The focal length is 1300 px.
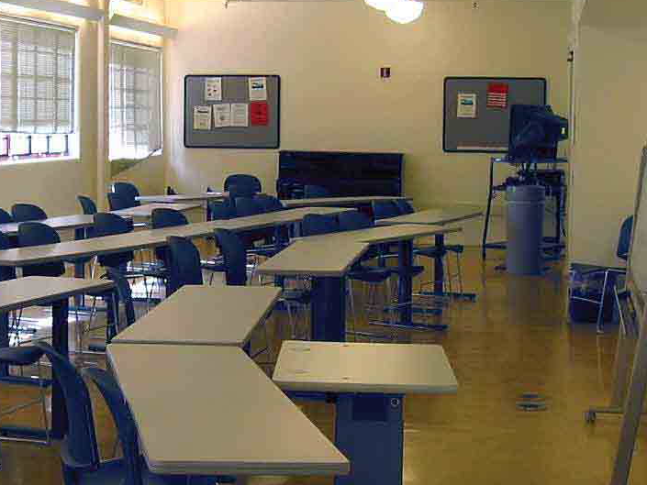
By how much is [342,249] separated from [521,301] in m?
4.22

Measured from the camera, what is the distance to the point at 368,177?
17.2m

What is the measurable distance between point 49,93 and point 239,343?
960 centimetres

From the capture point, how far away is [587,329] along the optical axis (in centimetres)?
1059

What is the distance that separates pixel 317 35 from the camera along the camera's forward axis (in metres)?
17.5

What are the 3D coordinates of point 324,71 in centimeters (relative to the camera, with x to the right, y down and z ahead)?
(1, -230, 1755)

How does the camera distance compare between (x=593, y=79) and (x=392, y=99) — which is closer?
(x=593, y=79)

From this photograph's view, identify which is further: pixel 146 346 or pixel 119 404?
pixel 146 346

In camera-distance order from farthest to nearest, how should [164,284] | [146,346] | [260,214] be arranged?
[260,214] → [164,284] → [146,346]

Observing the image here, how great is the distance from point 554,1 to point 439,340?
27.9ft

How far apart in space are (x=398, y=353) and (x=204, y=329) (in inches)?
33.4

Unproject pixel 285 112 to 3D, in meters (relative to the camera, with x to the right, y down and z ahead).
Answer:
(-0.51, -1.76, 17.66)

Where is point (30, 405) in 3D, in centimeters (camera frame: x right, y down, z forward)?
(-167, 93, 733)

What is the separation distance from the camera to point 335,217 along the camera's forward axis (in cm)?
1055

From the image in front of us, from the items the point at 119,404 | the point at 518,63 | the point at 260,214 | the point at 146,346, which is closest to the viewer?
the point at 119,404

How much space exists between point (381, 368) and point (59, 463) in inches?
85.7

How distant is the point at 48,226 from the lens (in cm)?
905

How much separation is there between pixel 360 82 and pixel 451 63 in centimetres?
122

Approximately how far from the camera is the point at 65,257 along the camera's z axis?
310 inches

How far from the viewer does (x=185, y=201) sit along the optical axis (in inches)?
541

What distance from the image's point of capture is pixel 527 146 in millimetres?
14248

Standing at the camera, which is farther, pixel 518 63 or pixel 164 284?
pixel 518 63

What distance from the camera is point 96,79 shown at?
15241 millimetres
